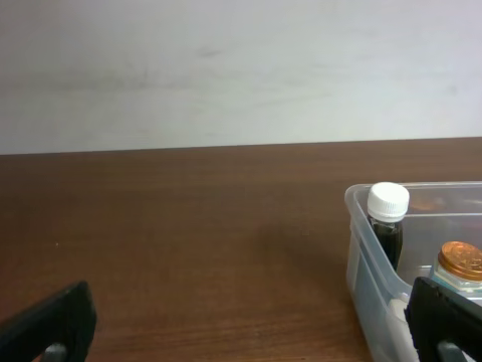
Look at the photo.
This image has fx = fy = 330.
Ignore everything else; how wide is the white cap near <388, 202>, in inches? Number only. 1.2
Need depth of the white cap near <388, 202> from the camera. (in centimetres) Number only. 25.1
